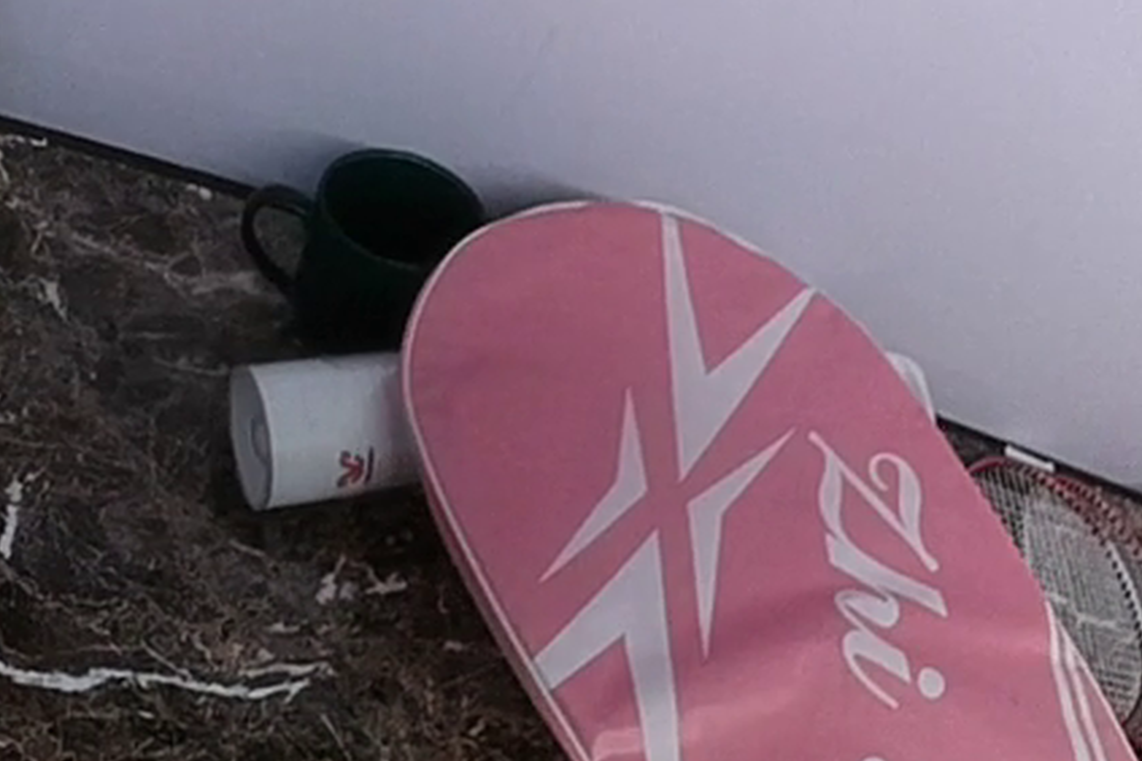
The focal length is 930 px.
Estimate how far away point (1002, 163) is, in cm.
52.1
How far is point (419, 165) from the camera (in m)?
0.485
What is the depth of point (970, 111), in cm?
49.7
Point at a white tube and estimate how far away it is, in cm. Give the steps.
Location: (317, 433)
Opposite edges: (312, 359), (330, 501)
Span in pixels = sqrt((330 - 312)^2 + (501 - 359)^2) = 143 px
Real span: about 6.3 cm
Depth = focal length * real span / span in pixels = 930 * 6.3 / 143 = 41.0 cm
